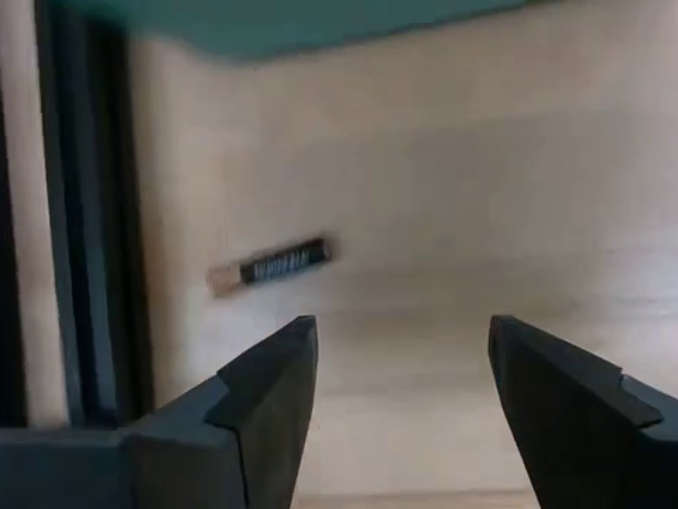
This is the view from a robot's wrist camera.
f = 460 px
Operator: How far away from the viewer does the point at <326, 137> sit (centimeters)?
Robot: 16.2
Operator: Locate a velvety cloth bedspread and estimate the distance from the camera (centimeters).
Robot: Not found.
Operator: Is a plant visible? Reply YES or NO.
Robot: NO.
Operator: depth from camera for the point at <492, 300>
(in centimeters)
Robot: 15.0
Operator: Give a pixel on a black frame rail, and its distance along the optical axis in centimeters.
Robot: <82, 212>, 16.5 centimetres
